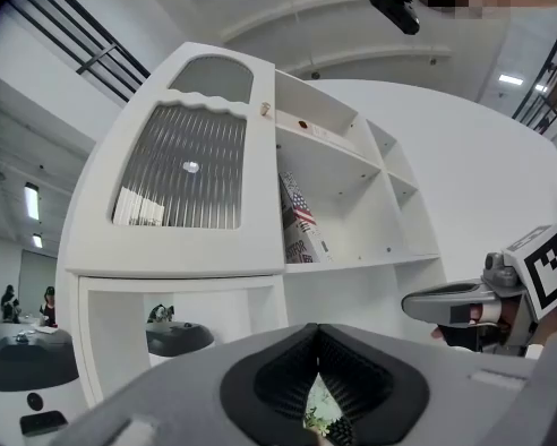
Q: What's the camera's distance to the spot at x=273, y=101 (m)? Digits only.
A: 0.38
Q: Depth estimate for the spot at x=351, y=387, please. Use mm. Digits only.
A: 58
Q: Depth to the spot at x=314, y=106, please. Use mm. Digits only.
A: 610
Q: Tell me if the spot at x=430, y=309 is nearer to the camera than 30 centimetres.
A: Yes
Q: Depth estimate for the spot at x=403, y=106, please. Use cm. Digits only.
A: 87
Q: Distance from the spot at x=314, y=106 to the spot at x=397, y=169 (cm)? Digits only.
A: 50
